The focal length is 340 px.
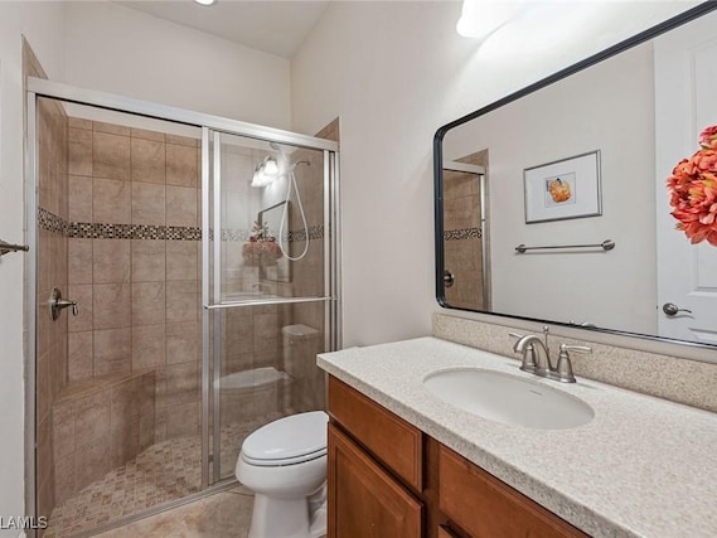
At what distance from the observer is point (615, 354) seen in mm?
852

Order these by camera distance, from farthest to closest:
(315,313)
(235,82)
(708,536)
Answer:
1. (235,82)
2. (315,313)
3. (708,536)

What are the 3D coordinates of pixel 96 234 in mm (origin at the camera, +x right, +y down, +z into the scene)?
(-1638, -214, 2180)

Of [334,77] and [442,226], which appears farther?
[334,77]

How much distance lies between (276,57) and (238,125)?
136cm

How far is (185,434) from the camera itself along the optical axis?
226cm

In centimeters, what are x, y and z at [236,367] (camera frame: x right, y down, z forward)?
(-68, 55, 192)

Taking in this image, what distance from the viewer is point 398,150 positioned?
164 centimetres

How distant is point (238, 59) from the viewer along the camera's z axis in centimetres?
264

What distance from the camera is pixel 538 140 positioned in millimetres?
1039

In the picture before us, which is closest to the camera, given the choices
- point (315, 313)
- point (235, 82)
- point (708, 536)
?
point (708, 536)

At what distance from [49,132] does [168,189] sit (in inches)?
29.6

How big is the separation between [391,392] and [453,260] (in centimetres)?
69

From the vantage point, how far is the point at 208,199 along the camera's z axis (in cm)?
179

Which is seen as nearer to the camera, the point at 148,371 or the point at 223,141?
the point at 223,141

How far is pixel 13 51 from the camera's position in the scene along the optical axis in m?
1.24

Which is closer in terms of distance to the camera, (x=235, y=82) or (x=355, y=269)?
(x=355, y=269)

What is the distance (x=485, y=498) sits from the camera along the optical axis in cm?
58

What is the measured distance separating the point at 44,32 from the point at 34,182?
815 millimetres

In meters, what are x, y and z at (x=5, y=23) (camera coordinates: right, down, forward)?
(-1.19, -0.83, 1.18)

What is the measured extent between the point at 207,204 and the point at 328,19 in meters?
1.50

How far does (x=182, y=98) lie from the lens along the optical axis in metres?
2.44

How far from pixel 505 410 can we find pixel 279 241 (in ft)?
4.79
